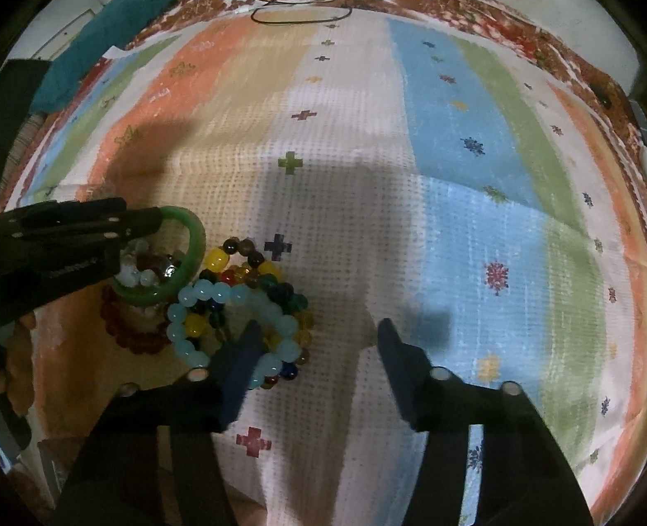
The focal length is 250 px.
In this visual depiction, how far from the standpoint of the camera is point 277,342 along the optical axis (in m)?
0.118

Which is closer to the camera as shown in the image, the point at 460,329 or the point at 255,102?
the point at 460,329

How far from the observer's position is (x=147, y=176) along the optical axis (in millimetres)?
169

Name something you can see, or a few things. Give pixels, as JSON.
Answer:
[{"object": "bangle", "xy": [188, 259]}, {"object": "light-blue bead bracelet", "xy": [209, 292]}]

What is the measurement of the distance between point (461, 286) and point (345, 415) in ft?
0.321

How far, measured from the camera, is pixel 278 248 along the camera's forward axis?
14.7 cm

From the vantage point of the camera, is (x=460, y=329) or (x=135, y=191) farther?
(x=135, y=191)

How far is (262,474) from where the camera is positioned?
4.19 inches

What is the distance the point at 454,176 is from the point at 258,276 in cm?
14.7

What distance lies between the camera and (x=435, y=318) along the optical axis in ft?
0.426

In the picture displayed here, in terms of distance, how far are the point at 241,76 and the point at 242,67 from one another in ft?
0.082

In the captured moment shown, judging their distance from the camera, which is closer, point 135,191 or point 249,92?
point 135,191

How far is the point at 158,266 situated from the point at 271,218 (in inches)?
3.13

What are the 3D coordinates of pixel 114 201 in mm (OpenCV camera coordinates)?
(-159, -47, 141)

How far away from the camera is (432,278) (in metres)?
0.135

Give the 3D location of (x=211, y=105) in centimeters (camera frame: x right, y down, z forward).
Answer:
(-10.7, -15.2, 19.3)

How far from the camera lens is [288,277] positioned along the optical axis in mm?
142

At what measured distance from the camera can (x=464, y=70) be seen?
223mm
